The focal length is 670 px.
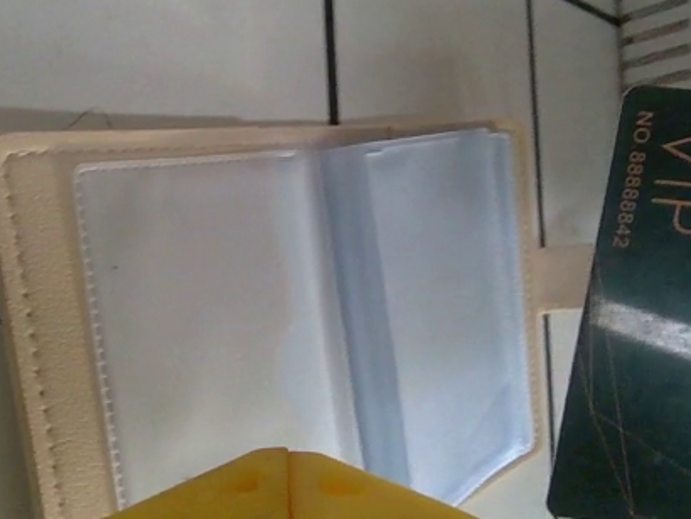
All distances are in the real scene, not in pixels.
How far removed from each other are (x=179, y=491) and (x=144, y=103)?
0.074 meters

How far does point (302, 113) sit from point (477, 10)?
0.087 meters

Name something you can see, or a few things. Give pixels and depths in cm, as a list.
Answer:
- VIP card [688,341]: 13.0 cm
- card holder [275,324]: 13.6 cm

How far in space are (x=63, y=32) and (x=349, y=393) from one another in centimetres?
9.4

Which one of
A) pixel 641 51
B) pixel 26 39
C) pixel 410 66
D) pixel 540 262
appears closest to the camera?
pixel 26 39

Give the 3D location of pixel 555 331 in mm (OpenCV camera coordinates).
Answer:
(71, 24, 237)

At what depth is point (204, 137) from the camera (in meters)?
0.131

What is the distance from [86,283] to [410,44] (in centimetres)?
11.4

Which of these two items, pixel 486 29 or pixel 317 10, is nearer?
pixel 317 10

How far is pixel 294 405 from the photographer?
0.453 feet

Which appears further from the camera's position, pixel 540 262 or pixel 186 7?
pixel 540 262

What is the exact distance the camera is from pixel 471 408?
185 millimetres

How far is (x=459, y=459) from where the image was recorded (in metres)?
0.181

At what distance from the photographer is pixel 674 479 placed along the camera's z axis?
0.134m

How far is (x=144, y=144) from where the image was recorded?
0.120m

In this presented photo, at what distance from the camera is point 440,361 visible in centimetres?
17.4

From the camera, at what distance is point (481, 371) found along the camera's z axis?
0.189m

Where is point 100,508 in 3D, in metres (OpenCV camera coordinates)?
(-0.040, 0.041, 0.106)
